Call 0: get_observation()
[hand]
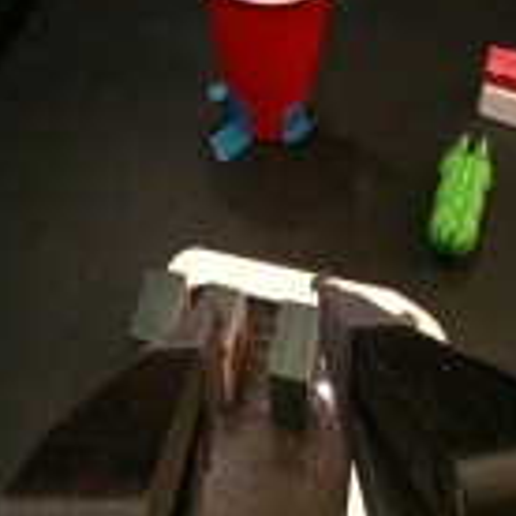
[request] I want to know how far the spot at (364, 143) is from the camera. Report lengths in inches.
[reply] about 18.5 inches
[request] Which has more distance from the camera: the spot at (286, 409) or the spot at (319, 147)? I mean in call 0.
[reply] the spot at (319, 147)
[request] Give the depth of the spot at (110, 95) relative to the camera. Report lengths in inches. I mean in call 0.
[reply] about 20.2 inches
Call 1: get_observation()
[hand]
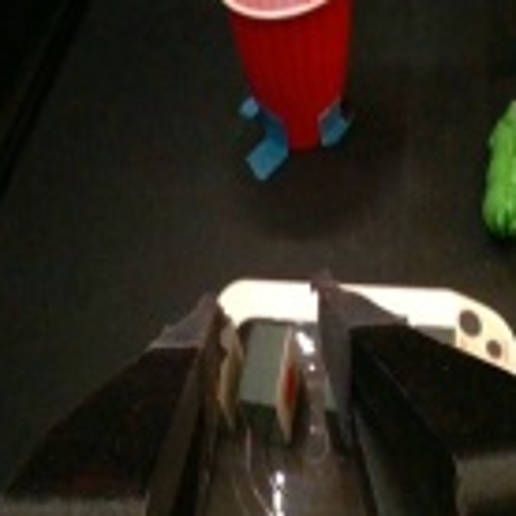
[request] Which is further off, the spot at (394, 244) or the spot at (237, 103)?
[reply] the spot at (237, 103)
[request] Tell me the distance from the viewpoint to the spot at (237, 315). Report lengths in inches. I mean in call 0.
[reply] about 12.6 inches
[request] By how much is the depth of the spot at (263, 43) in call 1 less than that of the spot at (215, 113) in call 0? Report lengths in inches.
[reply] 3.2 inches
